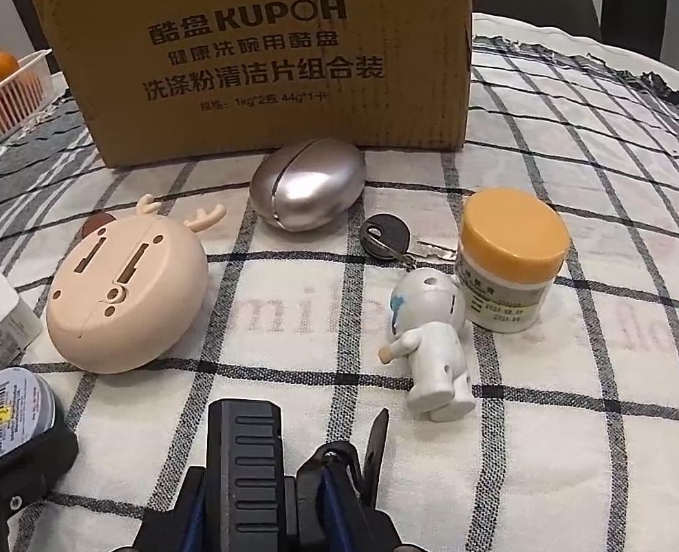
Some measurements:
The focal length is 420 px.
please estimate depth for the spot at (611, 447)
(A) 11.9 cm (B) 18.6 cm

A

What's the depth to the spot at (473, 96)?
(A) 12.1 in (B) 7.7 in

A

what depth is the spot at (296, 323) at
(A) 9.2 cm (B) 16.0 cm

B

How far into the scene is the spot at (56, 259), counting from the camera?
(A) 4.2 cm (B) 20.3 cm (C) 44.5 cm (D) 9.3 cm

B

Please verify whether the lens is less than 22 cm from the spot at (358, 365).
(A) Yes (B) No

A

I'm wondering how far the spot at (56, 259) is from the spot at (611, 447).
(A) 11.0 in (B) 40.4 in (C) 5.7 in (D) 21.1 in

A

